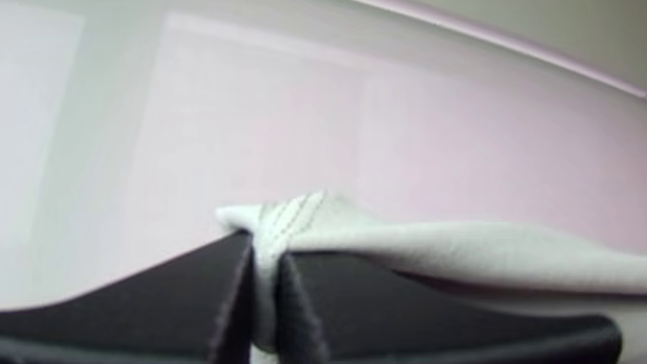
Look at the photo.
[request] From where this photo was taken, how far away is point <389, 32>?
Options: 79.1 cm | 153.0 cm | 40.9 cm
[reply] 79.1 cm
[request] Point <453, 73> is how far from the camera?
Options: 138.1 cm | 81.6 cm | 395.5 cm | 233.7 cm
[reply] 81.6 cm
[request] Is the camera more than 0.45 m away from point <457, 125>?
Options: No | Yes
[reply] Yes
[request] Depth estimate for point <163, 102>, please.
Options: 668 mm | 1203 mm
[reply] 668 mm
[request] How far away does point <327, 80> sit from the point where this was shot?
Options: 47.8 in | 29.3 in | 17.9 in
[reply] 29.3 in
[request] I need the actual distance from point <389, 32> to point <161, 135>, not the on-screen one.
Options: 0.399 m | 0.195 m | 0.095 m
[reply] 0.399 m
